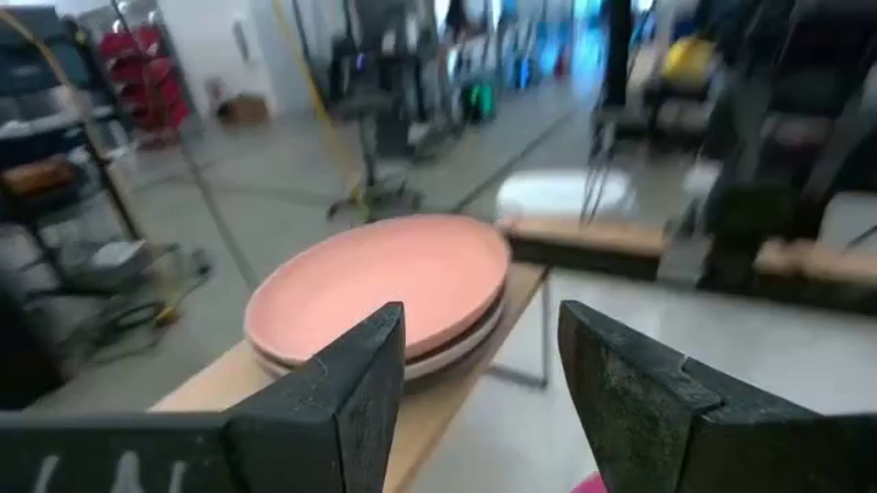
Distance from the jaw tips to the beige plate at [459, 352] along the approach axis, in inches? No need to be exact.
6
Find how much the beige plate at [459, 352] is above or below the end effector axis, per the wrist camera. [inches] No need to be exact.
4 down
